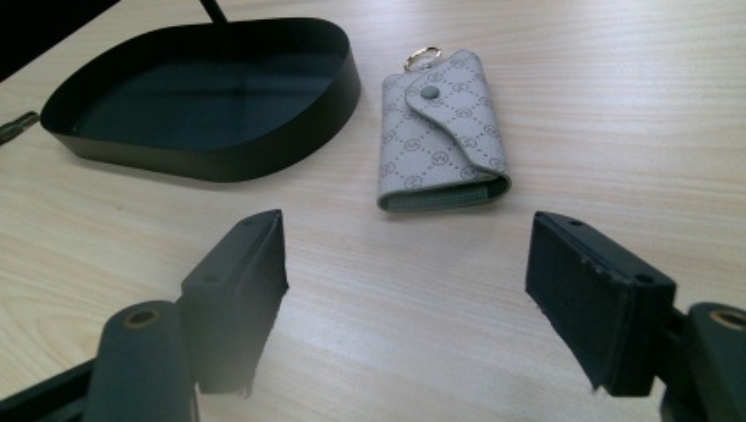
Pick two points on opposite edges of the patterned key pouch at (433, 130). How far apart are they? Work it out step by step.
Physical size ≈ 6.0 cm
Edge pixels: (382, 134), (495, 126)
Size in pixels = √((495 - 382)² + (134 - 126)²) = 113 px
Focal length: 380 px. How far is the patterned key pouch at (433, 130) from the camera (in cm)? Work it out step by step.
Depth = focal length × physical size / size in pixels = 380 × 6.0 / 113 = 20.2 cm
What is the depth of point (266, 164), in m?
0.24
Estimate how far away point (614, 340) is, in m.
0.07
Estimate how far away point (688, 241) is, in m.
0.16
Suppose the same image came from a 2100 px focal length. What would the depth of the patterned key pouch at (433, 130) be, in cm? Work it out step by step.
Depth = focal length × physical size / size in pixels = 2100 × 6.0 / 113 = 111.5 cm
